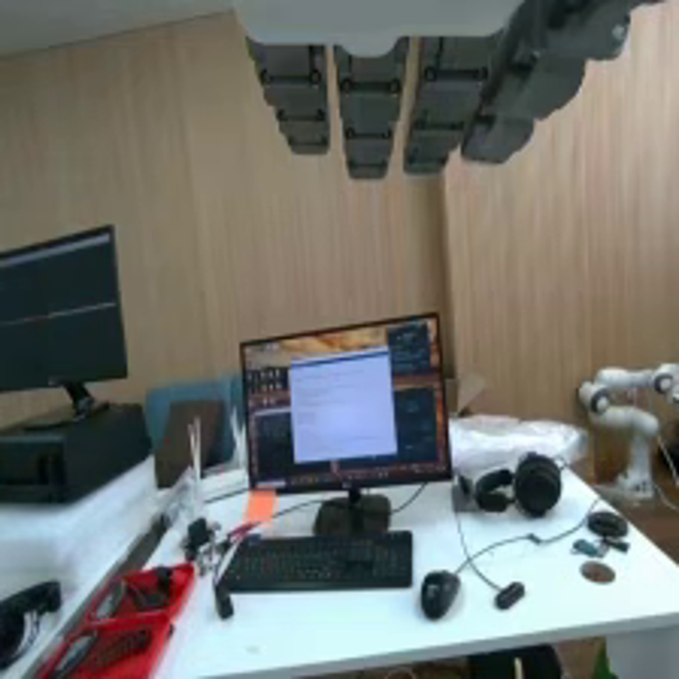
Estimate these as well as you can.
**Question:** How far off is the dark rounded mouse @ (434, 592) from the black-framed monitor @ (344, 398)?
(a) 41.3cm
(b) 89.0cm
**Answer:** a

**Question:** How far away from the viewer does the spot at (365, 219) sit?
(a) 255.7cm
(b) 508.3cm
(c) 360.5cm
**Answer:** a

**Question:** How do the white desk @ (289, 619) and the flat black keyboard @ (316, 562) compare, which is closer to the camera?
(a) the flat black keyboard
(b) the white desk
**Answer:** b

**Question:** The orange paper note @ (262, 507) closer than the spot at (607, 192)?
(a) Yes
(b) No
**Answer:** a

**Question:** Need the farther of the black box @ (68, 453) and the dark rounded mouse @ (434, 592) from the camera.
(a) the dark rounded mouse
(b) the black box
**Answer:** b

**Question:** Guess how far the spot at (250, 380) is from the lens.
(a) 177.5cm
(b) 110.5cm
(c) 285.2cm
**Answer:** b

